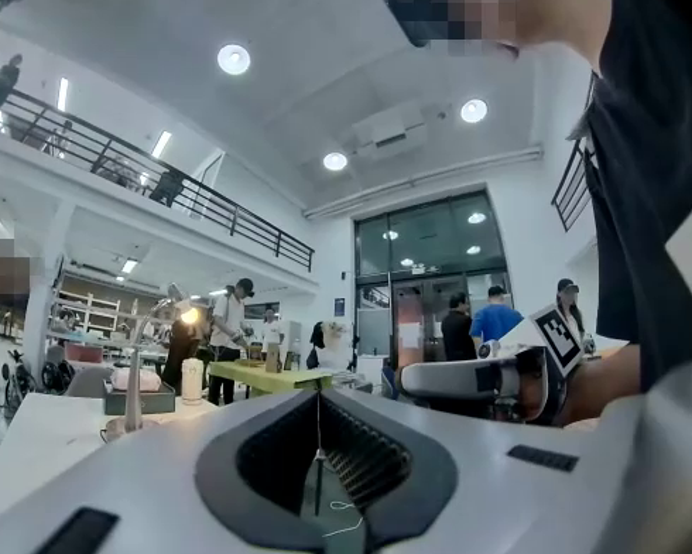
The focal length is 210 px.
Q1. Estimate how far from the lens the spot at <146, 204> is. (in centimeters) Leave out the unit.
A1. 214.8

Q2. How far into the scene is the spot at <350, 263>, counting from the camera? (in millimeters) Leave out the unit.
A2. 5416

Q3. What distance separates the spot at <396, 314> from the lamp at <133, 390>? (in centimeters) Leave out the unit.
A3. 481.8

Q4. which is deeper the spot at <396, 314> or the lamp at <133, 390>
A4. spot at <396, 314>

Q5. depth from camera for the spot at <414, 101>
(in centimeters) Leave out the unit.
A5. 341.1

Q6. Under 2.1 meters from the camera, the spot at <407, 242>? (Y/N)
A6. N

